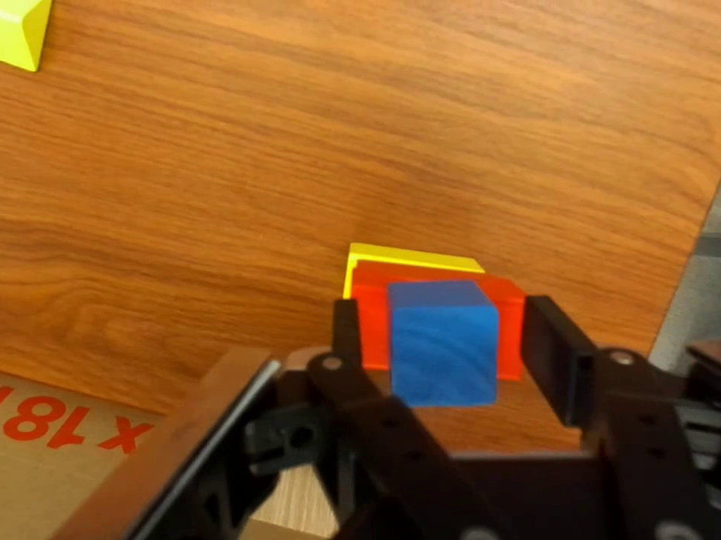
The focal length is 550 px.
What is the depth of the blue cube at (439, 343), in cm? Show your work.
Actual span ≈ 3.0 cm
Endpoints: (390, 345), (497, 342)
Span in pixels = sqrt((497 - 390)^2 + (345 - 342)^2) = 107 px
Distance from the camera = focal length * actual span / span in pixels = 550 * 3.0 / 107 = 15.4 cm
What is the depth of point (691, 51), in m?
0.250
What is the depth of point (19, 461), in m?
0.278
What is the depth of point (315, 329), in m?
0.287
